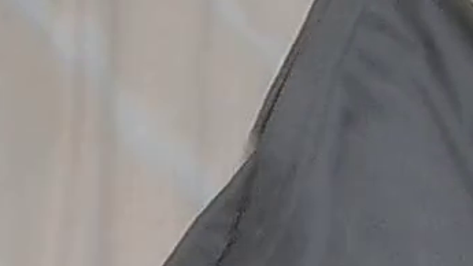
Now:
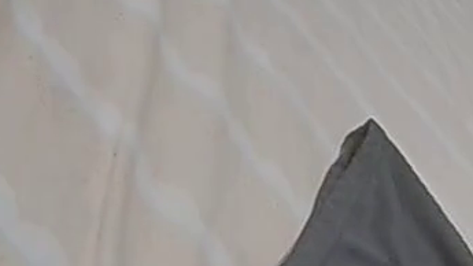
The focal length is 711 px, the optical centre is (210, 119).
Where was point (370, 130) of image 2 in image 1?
out of view
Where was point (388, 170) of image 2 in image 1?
out of view
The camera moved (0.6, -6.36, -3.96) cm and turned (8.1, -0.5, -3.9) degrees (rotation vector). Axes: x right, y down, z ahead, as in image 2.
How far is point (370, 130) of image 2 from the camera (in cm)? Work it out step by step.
Same point in image 1: out of view, so can't triangulate
Depth by eye ≈ 43.1 cm
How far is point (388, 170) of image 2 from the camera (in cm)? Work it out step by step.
Same point in image 1: out of view, so can't triangulate
Depth by eye ≈ 41.8 cm
